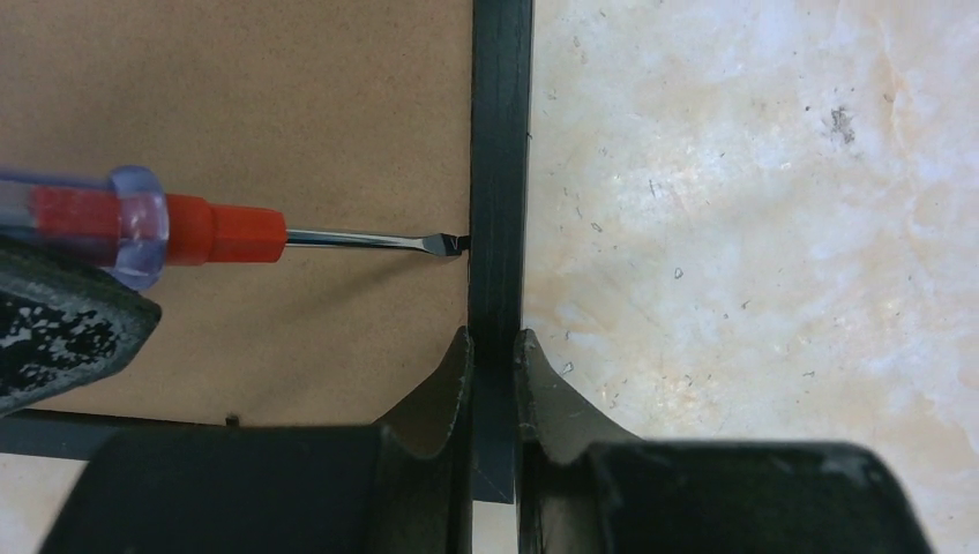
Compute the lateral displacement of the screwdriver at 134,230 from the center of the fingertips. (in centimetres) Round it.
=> 5 left
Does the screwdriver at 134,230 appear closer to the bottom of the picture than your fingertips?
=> no
